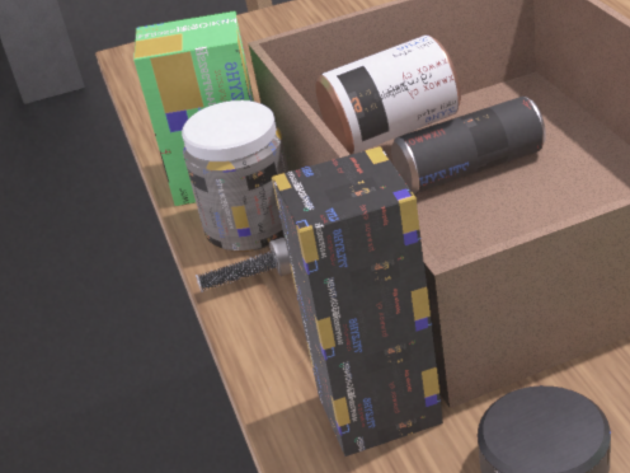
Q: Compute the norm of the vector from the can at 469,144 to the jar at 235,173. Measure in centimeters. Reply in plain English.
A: Approximately 21.0 cm.
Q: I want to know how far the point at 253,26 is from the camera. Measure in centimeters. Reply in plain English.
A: 132.6 cm, roughly.
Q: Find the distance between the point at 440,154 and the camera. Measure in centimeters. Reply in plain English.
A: The depth is 94.9 cm.
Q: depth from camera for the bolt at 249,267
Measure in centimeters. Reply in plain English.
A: I'd say 90.1 cm.
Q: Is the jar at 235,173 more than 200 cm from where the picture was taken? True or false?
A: False.
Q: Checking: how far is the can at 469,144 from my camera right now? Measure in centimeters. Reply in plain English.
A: It's 95.5 cm away.
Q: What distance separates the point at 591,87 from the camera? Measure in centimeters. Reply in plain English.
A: Roughly 102.5 cm from the viewpoint.
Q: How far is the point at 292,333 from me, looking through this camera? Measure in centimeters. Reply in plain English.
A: Somewhere near 85.4 cm.
